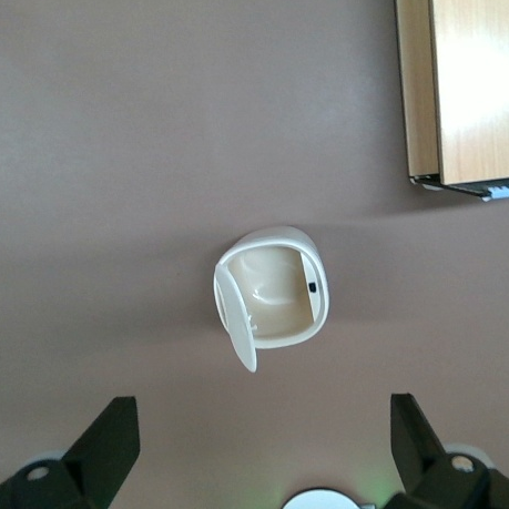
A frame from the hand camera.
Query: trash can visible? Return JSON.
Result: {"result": true}
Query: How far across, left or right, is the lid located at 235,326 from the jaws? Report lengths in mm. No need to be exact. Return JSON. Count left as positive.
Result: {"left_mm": 63}
